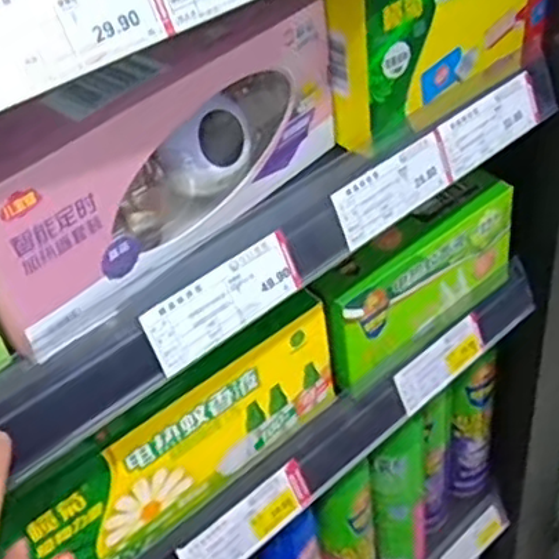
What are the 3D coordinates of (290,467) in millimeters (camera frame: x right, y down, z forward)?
(8, 132, 565)

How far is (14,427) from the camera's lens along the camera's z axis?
0.417m

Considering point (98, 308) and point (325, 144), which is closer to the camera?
point (98, 308)

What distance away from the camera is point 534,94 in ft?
1.841

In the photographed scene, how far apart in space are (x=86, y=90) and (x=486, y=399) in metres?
0.575

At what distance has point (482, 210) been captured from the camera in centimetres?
60.9

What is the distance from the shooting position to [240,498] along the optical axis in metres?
0.562

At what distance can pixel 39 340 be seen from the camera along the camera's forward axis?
388mm

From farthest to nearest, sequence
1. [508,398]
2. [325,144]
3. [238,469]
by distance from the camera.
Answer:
1. [508,398]
2. [238,469]
3. [325,144]

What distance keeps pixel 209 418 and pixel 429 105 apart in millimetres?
246

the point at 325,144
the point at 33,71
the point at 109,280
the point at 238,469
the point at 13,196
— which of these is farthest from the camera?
the point at 238,469

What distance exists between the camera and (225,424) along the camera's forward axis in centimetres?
53.0

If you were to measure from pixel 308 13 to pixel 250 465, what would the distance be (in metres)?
0.311

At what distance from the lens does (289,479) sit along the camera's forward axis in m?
0.566

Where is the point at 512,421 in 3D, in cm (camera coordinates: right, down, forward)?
(25.2, 15.3, 85.5)

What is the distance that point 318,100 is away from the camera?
0.473m

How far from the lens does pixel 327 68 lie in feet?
1.528

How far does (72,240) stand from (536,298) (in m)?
0.456

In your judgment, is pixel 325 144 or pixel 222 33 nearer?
pixel 222 33

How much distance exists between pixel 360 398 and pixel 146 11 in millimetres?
371

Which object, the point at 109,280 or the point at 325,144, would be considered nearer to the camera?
the point at 109,280

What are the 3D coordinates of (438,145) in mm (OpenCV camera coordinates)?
(103, -87, 505)

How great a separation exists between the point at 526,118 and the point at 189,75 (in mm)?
265
